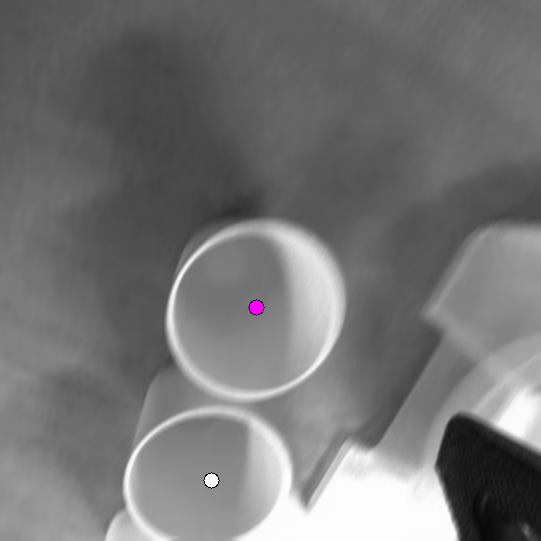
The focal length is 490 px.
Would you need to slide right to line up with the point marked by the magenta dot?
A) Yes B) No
A
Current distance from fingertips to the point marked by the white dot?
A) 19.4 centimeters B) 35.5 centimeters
A
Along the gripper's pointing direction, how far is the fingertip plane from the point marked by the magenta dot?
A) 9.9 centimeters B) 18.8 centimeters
B
